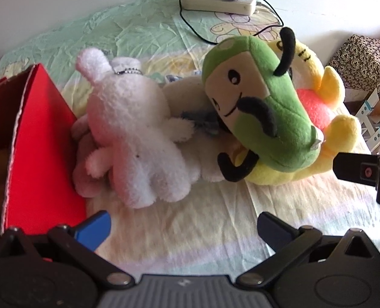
Estimate how far from the lens the red box at <37, 151> is.
In camera coordinates, the red box at <37, 151> has a depth of 6.3 inches.
how far past the green plush at <258, 112> is the spot at <108, 112>, depth-wise
Behind the green plush at <258, 112>, at a greater camera distance, sits the spot at <108, 112>, by 1.4 inches.
Check if the spot at <58, 111> is closer to camera than the white bunny plush at <134, 136>.
No
